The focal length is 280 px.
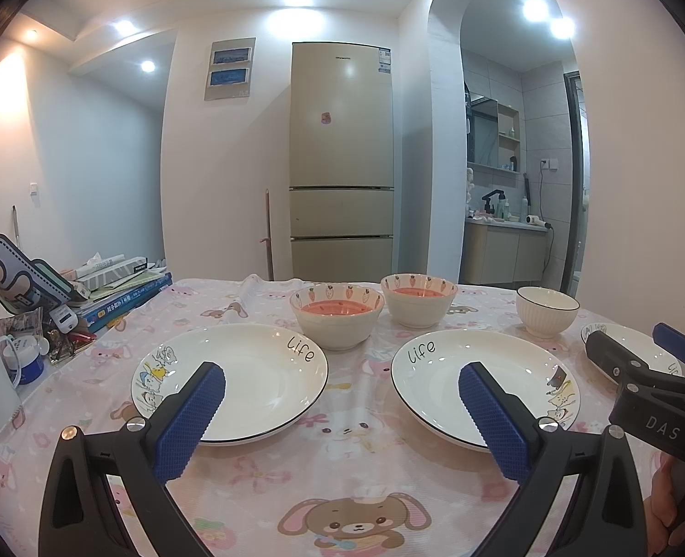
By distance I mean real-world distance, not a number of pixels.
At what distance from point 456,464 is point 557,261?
2262 mm

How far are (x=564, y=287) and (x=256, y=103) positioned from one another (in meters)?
2.647

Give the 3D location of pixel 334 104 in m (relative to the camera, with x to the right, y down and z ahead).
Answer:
(-0.042, -0.853, 1.199)

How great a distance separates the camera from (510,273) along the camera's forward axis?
5.690 ft

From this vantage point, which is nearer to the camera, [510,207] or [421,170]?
[421,170]

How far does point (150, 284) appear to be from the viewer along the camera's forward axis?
507 millimetres

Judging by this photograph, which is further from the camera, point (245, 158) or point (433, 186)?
point (245, 158)

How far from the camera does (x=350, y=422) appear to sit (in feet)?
0.743

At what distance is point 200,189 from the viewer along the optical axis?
1638mm

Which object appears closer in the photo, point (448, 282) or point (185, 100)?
point (448, 282)

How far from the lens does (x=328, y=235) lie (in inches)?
54.45

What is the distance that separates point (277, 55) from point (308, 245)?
140.4 cm

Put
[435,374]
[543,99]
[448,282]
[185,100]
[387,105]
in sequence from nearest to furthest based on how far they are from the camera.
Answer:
[435,374] < [448,282] < [387,105] < [185,100] < [543,99]

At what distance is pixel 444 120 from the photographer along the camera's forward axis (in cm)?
136.8

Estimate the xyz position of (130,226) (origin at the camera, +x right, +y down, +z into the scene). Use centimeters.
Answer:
(-260.9, -64.5, 271.0)

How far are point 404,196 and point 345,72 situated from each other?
3.124 ft

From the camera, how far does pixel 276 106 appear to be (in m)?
1.572

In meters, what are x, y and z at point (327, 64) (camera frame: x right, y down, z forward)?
(-0.075, -1.079, 1.125)

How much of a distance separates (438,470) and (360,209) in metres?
1.297

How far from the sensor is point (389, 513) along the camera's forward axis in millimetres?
134

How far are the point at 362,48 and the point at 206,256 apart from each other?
1617mm

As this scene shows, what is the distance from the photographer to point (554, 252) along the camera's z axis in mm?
1773

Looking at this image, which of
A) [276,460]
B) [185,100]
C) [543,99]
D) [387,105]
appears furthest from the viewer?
[543,99]
